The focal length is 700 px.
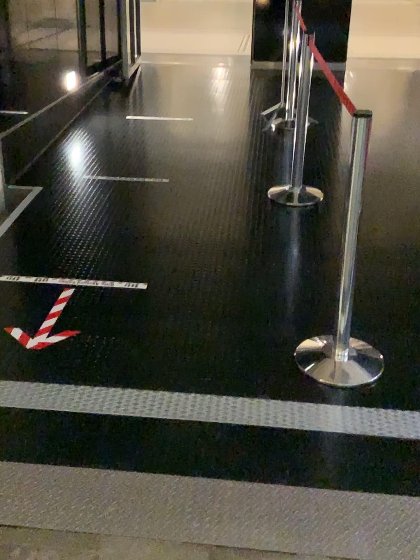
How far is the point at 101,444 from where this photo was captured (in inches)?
94.7

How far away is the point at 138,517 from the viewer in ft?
7.00

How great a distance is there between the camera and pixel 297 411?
2563 mm

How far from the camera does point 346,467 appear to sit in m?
2.33

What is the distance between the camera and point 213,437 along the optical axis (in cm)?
246

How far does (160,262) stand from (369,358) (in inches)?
49.8

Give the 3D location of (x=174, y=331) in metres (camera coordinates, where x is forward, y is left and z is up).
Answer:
(3.05, 0.15, -0.22)

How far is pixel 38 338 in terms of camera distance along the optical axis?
297 cm

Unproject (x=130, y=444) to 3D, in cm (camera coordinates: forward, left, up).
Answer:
(241, 27, -55)

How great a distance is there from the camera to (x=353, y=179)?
2.49 m

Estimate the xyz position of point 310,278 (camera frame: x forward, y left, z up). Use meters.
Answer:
(3.46, -0.49, 0.01)

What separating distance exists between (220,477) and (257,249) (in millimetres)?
1694

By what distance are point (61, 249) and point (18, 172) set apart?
1346 millimetres

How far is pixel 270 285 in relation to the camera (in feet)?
11.2

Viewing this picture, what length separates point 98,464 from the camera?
2.32 m
